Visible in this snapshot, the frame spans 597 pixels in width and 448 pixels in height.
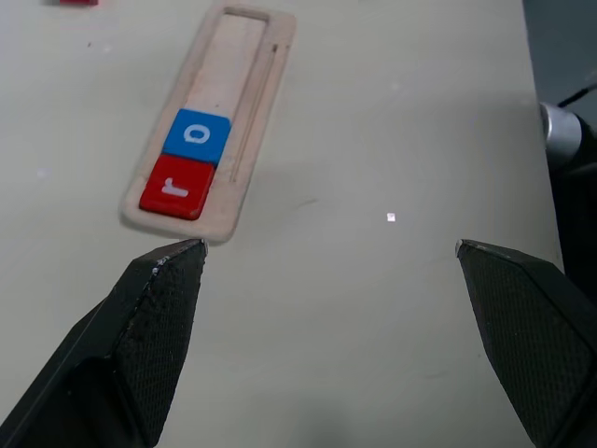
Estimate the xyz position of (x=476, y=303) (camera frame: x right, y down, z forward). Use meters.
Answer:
(0.045, 0.020, 0.093)

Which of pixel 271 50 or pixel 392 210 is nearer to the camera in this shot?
pixel 392 210

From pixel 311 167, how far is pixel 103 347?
160 mm

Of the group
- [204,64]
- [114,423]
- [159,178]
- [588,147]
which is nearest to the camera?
[114,423]

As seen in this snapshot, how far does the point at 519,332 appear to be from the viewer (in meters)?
0.07

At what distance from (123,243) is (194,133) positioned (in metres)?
0.07

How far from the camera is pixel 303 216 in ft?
0.63

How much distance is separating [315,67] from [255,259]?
130mm

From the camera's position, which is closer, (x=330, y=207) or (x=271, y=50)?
(x=330, y=207)

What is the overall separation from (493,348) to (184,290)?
0.07 metres

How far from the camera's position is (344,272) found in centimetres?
18.1

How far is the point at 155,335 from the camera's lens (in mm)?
70

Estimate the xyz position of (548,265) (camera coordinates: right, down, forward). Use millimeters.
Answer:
(51, 8, 74)

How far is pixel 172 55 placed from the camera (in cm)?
22.5

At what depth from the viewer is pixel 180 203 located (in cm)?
18.4

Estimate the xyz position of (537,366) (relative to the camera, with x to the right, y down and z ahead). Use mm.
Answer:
(45, 27, 69)

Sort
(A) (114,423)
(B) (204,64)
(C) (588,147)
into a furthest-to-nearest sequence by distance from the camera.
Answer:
(C) (588,147), (B) (204,64), (A) (114,423)

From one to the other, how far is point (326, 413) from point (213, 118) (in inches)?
6.24

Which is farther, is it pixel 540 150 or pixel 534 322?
pixel 540 150

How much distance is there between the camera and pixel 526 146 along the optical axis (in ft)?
0.72

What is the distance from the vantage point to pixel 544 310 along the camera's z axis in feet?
0.22

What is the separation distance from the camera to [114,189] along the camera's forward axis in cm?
18.9
